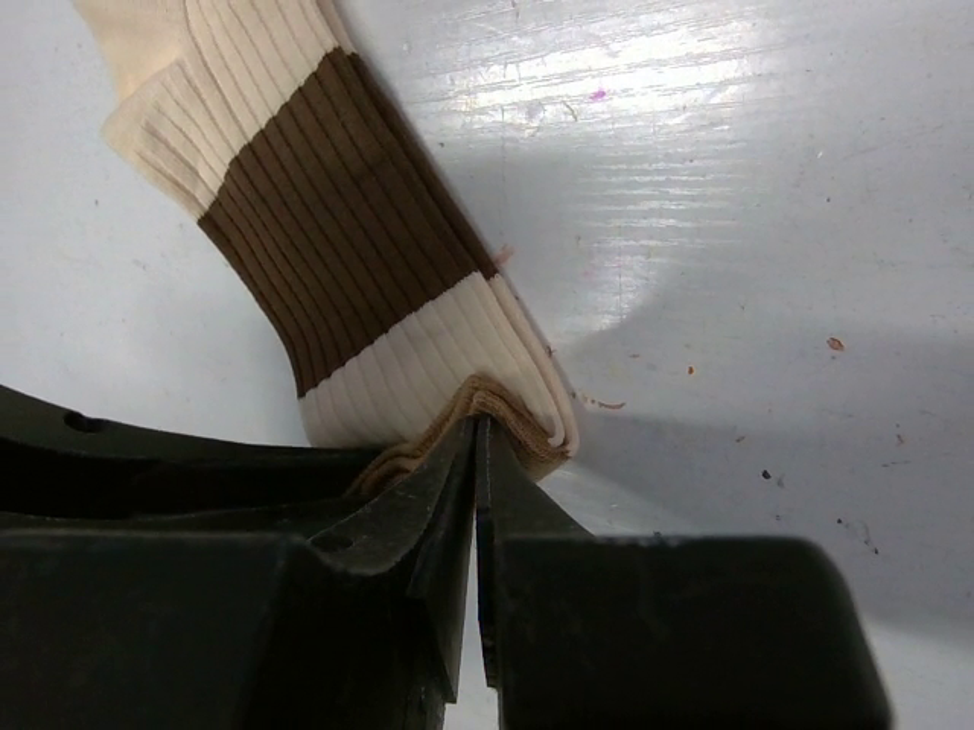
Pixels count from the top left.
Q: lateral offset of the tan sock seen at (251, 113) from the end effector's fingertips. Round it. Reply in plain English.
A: Compared with the fingertips, the tan sock sits off to the side by 6 centimetres to the left.
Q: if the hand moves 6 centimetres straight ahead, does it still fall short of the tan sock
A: yep
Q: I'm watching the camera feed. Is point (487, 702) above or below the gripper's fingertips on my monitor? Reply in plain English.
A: In the photo, point (487, 702) is below the gripper's fingertips.
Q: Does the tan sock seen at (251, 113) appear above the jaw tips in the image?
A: Yep.
